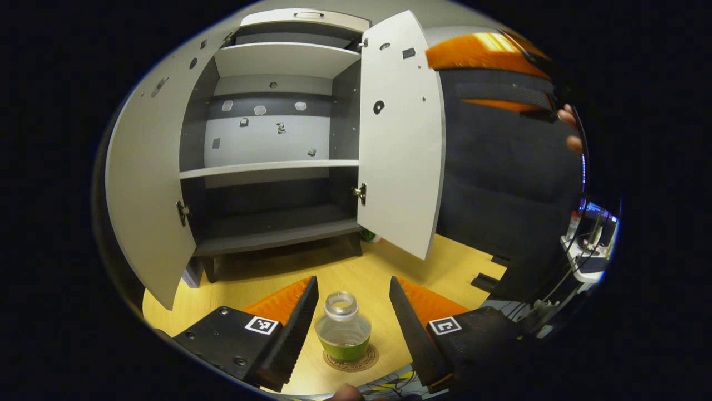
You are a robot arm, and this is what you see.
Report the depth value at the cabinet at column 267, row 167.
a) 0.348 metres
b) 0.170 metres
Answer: a
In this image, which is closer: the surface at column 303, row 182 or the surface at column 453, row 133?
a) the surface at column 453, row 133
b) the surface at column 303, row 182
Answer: b
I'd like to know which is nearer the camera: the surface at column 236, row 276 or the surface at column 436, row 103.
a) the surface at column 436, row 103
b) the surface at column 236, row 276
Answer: a
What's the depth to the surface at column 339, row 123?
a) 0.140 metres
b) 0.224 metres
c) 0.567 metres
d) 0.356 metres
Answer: c
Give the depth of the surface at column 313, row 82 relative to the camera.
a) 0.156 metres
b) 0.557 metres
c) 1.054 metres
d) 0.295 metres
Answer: b
